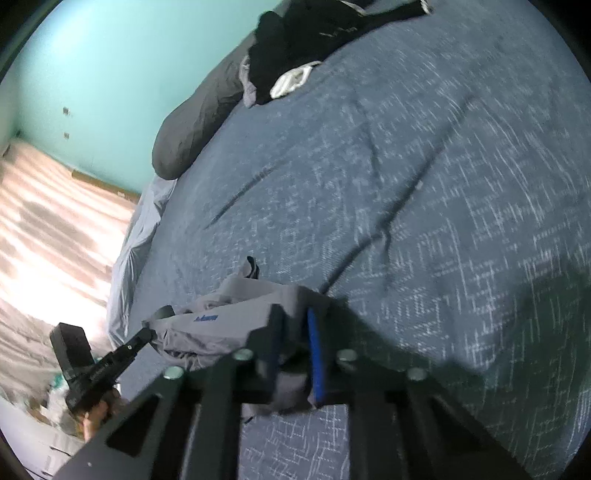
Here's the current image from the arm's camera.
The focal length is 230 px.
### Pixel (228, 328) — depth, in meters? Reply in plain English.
That's 0.152 m.

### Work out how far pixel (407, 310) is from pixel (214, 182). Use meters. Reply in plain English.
It's about 0.467 m.

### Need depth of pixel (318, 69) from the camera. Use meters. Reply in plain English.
Close to 0.334 m.

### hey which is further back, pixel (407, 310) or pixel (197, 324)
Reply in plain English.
Pixel (197, 324) is deeper.

